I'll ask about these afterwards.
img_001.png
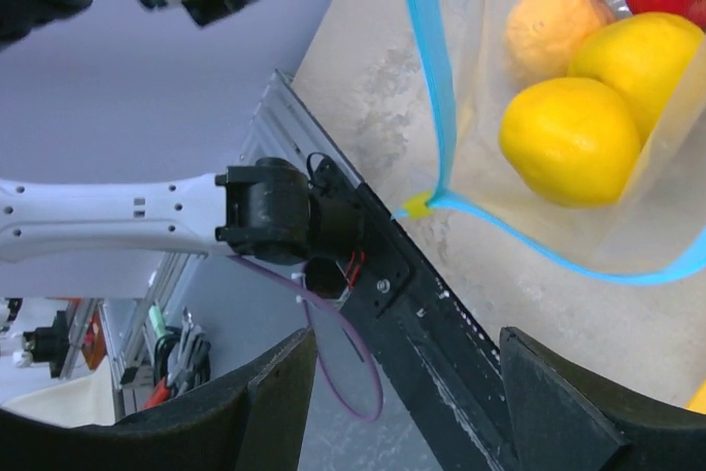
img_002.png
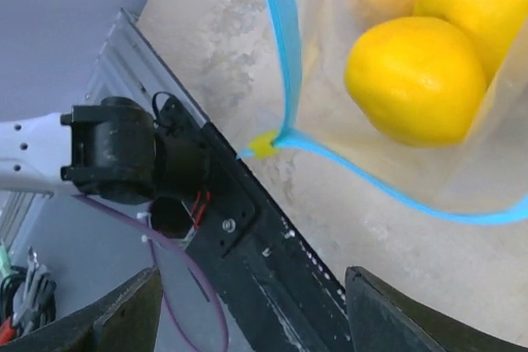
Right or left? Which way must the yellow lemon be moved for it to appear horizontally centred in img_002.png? left
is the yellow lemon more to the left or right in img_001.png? right
